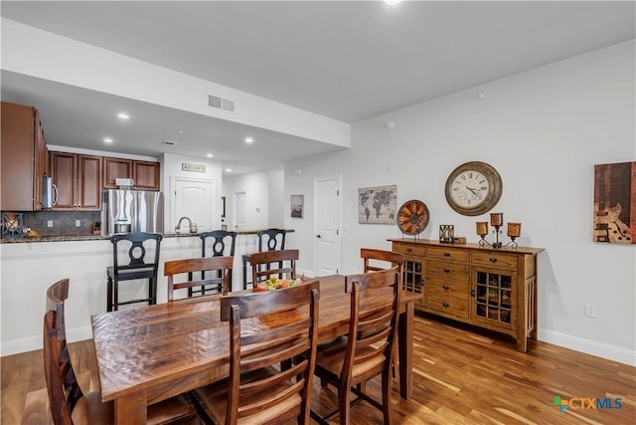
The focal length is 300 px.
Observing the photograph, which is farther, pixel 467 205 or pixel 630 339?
pixel 467 205

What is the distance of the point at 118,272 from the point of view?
3.16m

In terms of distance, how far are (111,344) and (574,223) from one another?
391cm

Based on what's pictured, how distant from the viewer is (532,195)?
3299 mm

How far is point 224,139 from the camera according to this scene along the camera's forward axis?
4824mm

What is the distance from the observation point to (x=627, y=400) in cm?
219

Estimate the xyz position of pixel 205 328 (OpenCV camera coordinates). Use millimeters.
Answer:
(-562, 579, 1502)

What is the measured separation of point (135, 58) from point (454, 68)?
330 cm

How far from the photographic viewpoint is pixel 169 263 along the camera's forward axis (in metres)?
1.93

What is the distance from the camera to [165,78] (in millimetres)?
3209

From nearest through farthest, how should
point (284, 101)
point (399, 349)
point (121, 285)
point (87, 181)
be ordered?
point (399, 349), point (121, 285), point (284, 101), point (87, 181)

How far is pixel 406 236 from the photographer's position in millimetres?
4426

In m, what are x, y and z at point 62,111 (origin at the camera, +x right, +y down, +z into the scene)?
(-2.94, -1.15, 3.47)

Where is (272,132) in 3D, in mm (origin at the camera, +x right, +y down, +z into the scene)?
(-642, -1129, 4281)

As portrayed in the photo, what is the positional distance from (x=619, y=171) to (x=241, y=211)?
829 cm

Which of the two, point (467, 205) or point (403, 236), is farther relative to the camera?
point (403, 236)

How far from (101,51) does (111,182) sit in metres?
3.75

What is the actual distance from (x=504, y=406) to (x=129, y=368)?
236 centimetres

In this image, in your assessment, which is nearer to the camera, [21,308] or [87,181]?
[21,308]

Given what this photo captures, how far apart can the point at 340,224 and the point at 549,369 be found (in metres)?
3.48

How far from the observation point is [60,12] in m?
2.33

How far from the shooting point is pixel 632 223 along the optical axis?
2.70 metres

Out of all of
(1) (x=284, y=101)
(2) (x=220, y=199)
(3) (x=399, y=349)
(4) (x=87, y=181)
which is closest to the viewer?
(3) (x=399, y=349)
